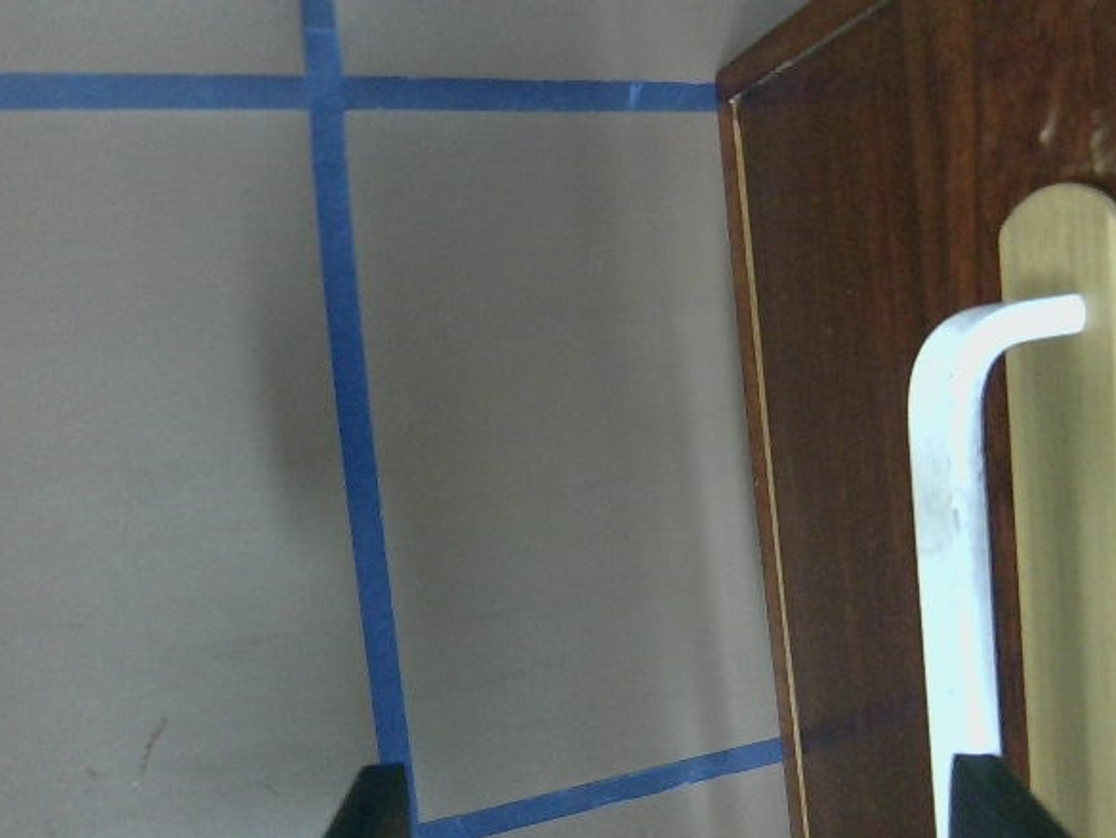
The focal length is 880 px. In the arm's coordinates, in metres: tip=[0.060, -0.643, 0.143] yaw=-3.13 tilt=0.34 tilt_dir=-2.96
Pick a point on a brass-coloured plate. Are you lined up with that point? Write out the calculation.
Brass-coloured plate: pixel (1063, 239)
Where the gripper would land: (502, 610)
Error right in the image ~ 0.078 m
Error up in the image ~ 0.098 m
Image right, in the arm's axes = (cos(yaw), sin(yaw)) = (cos(-3.13), sin(-3.13)) = (-1.000, -0.012)
Image up, in the arm's axes = (-sin(yaw), cos(yaw)) = (0.012, -1.000)
Move = error right * image right + error up * image up = 0.078 * (-1.000, -0.012) + 0.098 * (0.012, -1.000) = (-0.077, -0.099) m
Goal = tip + move = (0.060, -0.643) + (-0.077, -0.099) = (-0.017, -0.742) m
Distance to move = sqrt((-0.077)**2 + (-0.099)**2) = 0.125 m
Lined up (within 0.02 m)? 0.125 >= 0.02, so no
